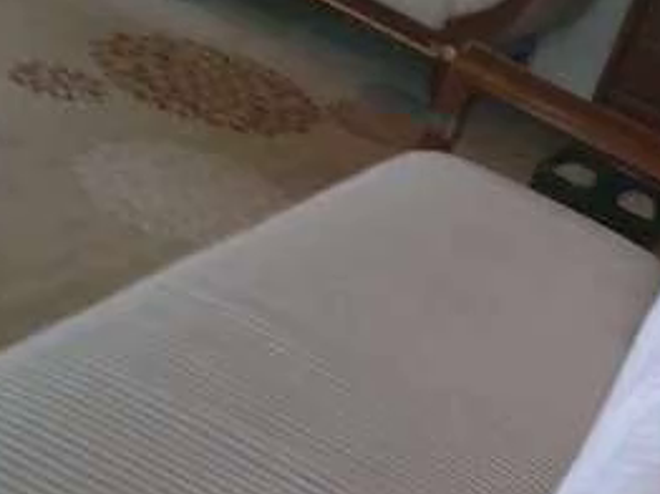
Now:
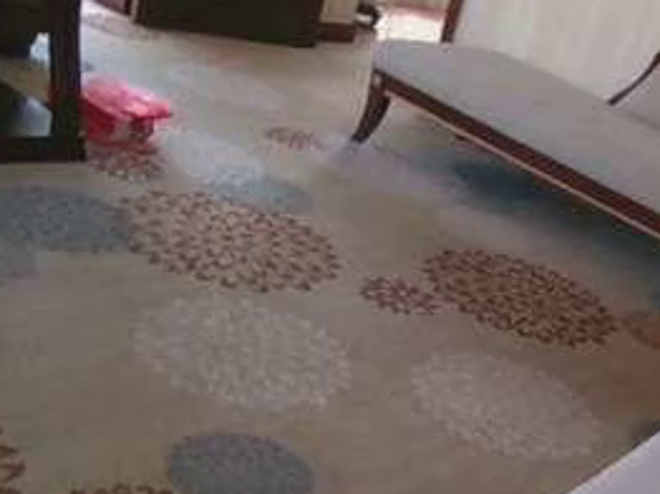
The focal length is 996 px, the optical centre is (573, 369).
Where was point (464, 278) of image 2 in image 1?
[142, 64]
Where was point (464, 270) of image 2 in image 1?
[142, 56]
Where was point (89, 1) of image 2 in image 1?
out of view
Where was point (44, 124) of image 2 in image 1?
out of view
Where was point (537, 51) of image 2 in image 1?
out of view
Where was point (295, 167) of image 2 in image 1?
out of view
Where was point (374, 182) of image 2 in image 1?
out of view
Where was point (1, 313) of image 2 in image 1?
out of view
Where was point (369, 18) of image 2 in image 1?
out of view
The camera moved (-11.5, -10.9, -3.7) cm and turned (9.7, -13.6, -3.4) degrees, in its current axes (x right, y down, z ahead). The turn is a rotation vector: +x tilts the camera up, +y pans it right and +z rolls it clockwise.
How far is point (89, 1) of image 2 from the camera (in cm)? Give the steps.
Same point in image 1: out of view, so can't triangulate
Depth by eye ~ 396.1 cm
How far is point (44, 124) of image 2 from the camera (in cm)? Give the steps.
Same point in image 1: out of view, so can't triangulate
Depth by eye ~ 255.4 cm
